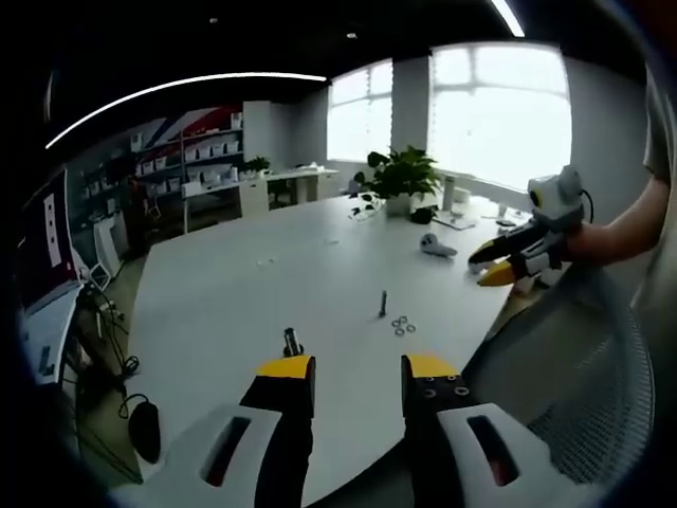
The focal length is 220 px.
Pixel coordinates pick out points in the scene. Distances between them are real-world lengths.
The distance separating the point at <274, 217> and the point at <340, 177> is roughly 11 feet.
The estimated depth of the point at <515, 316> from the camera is 1 foot.
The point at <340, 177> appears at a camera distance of 14 feet.
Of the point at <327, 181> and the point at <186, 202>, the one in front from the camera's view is the point at <186, 202>.
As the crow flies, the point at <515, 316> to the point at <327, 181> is 11 feet.
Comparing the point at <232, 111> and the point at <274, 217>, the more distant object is the point at <232, 111>.
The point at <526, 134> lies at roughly 5 feet from the camera.
